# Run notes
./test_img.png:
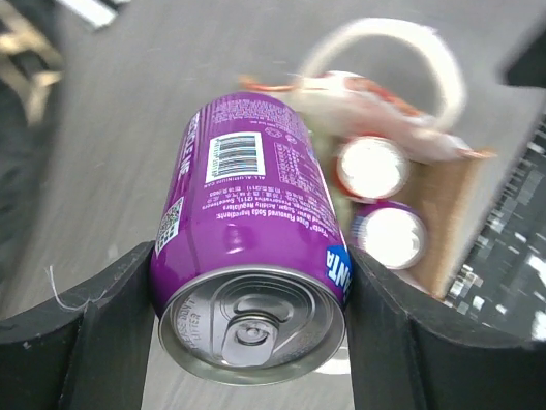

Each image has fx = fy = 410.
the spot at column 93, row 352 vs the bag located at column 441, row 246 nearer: spot at column 93, row 352
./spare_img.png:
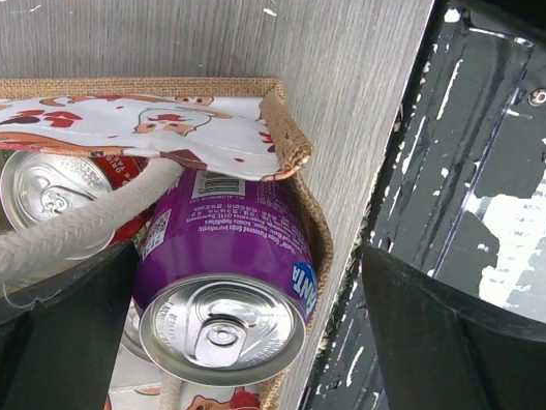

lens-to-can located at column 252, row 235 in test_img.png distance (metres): 0.109
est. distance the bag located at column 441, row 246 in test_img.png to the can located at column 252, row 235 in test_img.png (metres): 0.275
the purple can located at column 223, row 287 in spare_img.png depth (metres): 0.125
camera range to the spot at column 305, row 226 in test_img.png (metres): 0.116
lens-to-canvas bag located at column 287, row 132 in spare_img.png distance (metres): 0.167
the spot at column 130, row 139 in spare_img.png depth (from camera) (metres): 0.143
